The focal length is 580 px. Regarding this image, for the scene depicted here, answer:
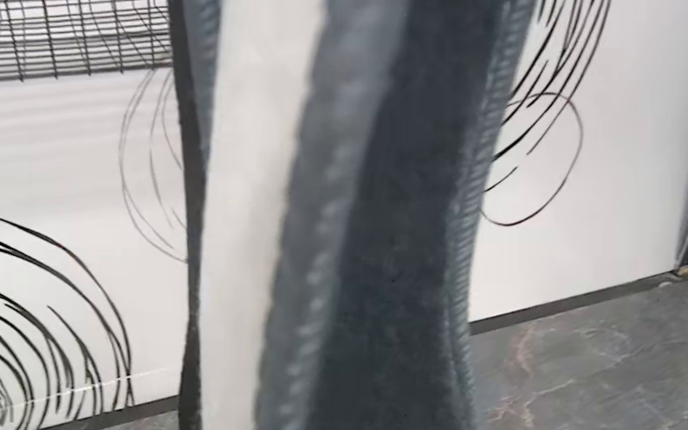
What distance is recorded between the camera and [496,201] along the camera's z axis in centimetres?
61.1

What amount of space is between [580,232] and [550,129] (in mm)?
119

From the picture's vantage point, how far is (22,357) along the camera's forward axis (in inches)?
17.58

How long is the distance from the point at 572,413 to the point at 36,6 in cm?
48.1

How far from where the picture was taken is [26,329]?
44.2 centimetres

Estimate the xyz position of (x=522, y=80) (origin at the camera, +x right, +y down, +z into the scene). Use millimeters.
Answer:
(149, -102, 576)

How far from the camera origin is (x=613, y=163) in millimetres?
654

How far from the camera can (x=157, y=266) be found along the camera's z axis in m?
0.478

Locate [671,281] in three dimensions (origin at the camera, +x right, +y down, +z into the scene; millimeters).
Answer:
(343, 75, 691)

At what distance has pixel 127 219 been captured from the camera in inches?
17.96

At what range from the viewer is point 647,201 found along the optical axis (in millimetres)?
687

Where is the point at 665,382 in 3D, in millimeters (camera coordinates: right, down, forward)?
(265, 137, 524)

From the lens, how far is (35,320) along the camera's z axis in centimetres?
44.3

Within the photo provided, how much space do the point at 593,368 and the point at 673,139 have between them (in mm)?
257

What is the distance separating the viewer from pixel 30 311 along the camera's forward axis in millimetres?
440
